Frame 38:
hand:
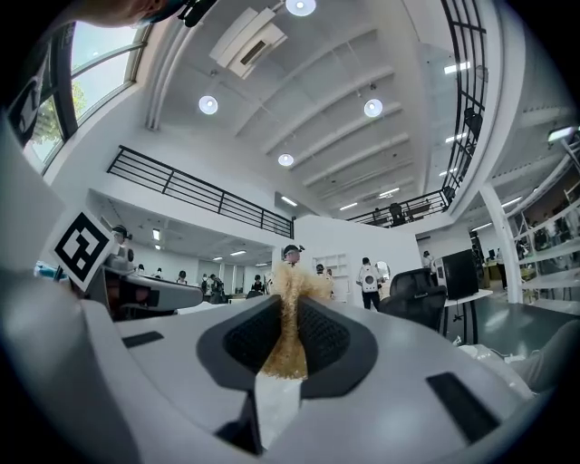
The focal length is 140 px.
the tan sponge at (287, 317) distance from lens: 0.10 meters
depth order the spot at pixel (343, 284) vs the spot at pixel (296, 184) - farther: the spot at pixel (296, 184)
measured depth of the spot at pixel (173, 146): 2.67 meters
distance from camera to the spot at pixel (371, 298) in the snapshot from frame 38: 2.54 meters
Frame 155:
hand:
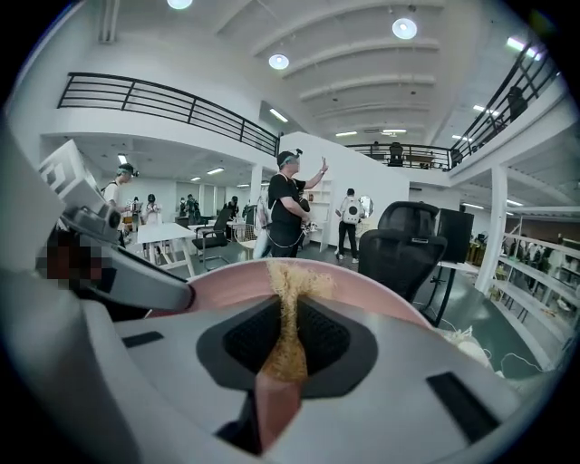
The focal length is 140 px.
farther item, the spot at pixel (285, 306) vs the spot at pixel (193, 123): the spot at pixel (193, 123)
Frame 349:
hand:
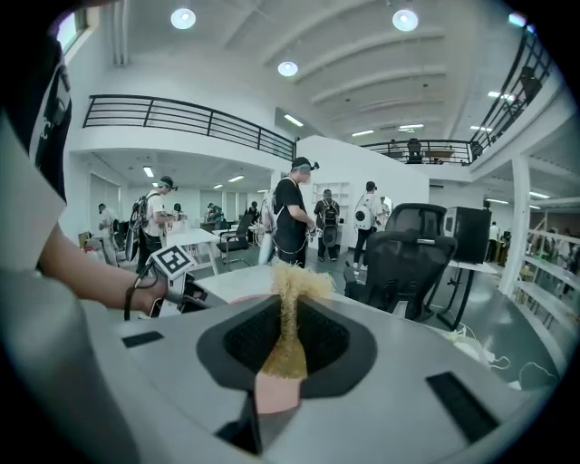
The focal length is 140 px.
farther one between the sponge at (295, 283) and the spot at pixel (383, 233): the spot at pixel (383, 233)
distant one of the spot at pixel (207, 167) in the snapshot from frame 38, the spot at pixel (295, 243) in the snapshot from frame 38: the spot at pixel (295, 243) in the snapshot from frame 38
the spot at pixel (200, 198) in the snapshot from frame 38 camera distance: 3.11 meters
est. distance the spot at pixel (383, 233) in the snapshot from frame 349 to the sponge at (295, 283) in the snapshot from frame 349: 0.63 meters
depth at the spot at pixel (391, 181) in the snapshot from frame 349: 2.63 meters
